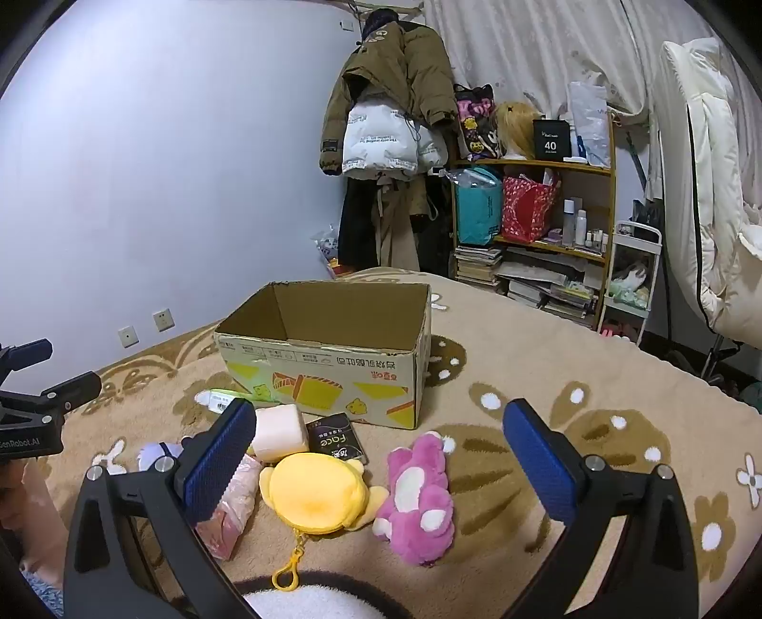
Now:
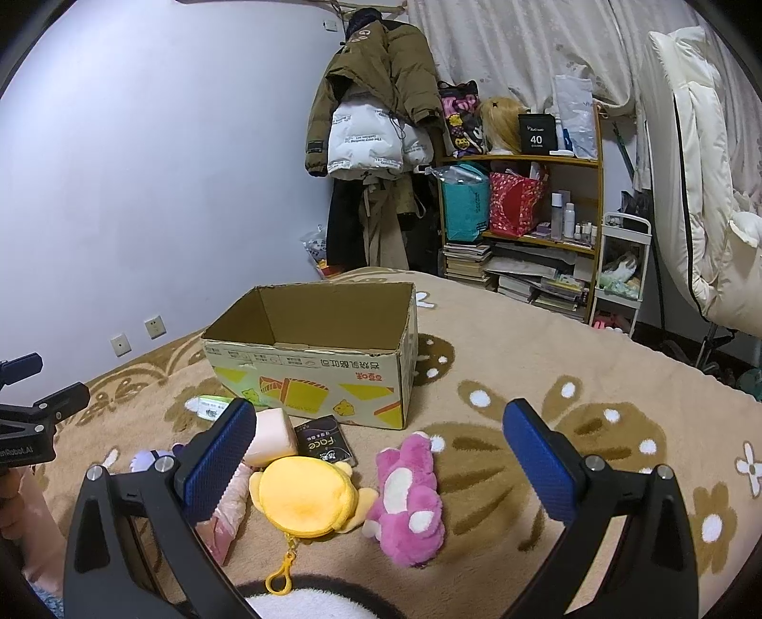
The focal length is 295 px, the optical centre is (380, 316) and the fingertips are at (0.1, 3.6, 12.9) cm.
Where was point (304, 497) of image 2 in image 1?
[314, 494]
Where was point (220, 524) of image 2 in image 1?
[228, 518]
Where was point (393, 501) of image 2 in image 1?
[404, 499]
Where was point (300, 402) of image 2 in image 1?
[313, 399]
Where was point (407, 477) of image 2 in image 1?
[419, 477]
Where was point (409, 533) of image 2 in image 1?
[420, 532]
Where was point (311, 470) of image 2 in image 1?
[322, 467]
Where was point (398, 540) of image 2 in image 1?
[408, 539]
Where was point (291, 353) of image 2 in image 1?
[306, 350]
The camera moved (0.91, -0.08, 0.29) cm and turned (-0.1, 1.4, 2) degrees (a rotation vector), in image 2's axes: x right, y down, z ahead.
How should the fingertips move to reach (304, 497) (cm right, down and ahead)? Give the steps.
Same point in image 1: (314, 494)
Lens distortion: too large to triangulate
Estimated depth ≈ 20.7 cm
Right of the camera ≈ -6.3 cm
Down from the camera ≈ 15.2 cm
From the fingertips = (right, down, depth) − fingertips = (-6.3, 15.2, 20.7) − (0.1, 3.6, 12.9) = (-6.4, 11.6, 7.8) cm
Would closing now pinch that exact spot? no
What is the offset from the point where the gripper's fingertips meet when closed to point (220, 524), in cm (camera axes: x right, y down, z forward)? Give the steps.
Same point in image 1: (228, 518)
Lens distortion: too large to triangulate
Estimated depth ≈ 19.1 cm
Right of the camera ≈ -14.7 cm
Down from the camera ≈ 19.2 cm
From the fingertips = (right, down, depth) − fingertips = (-14.7, 19.2, 19.1) − (0.1, 3.6, 12.9) = (-14.8, 15.6, 6.2) cm
Would closing now pinch that exact spot? no
